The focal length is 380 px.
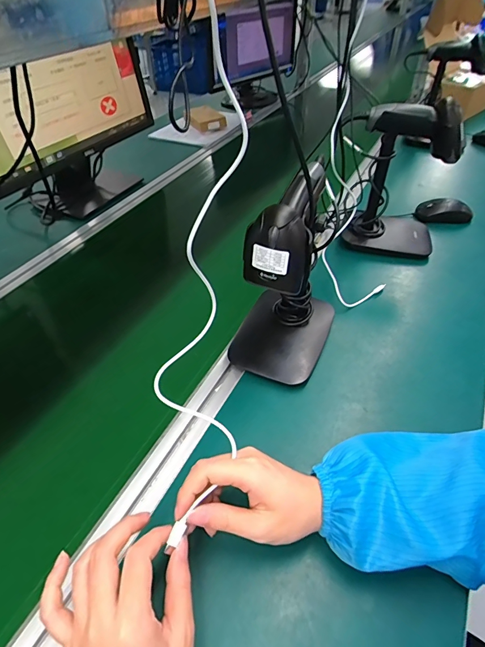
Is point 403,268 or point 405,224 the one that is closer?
point 403,268

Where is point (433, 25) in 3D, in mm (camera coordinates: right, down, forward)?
(652, -1017, 1296)

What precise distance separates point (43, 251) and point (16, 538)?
1.768ft

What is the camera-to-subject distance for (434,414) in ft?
1.559

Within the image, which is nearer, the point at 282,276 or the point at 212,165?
the point at 282,276

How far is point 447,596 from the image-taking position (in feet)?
1.119

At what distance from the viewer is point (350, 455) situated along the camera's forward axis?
0.369m

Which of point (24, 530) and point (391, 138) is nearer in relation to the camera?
point (24, 530)

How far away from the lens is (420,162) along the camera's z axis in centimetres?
106.9

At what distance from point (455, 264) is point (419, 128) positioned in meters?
0.251

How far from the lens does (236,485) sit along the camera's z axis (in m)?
0.329

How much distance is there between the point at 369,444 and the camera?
1.264ft

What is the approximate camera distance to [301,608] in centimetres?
34.0

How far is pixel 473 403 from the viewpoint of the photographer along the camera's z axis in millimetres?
479

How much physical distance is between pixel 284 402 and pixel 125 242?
574 millimetres

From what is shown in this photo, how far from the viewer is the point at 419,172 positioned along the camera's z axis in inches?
42.14

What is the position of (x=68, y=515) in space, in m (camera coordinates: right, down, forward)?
(-0.211, 0.233, 0.460)

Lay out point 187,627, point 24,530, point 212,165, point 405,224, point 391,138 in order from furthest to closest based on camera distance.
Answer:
point 212,165 > point 405,224 > point 391,138 > point 24,530 > point 187,627

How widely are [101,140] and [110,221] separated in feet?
0.699

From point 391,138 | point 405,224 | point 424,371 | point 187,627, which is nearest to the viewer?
point 187,627

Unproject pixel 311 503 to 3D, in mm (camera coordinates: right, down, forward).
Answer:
(62, 162, 341)

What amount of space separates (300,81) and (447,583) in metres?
1.811

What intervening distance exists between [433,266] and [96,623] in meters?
0.707
